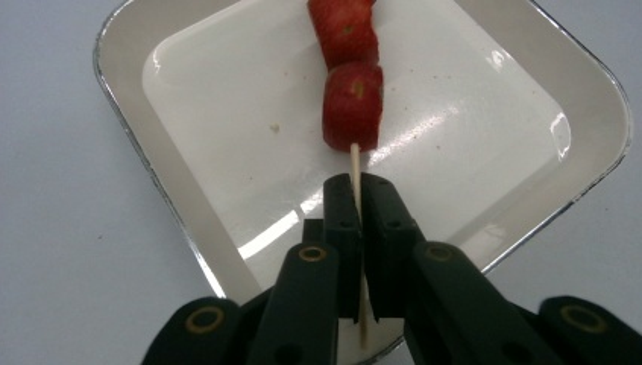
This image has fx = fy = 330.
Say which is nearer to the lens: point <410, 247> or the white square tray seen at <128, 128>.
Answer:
It looks like point <410, 247> is nearer.
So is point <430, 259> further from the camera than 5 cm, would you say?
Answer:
yes
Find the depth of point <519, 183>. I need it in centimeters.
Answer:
I'd estimate 12.0 cm.
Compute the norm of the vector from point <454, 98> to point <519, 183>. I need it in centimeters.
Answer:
Somewhere around 4.1 cm.
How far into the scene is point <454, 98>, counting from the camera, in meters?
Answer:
Close to 0.131 m.
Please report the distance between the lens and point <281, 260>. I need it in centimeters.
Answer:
It's roughly 11.0 cm from the lens.
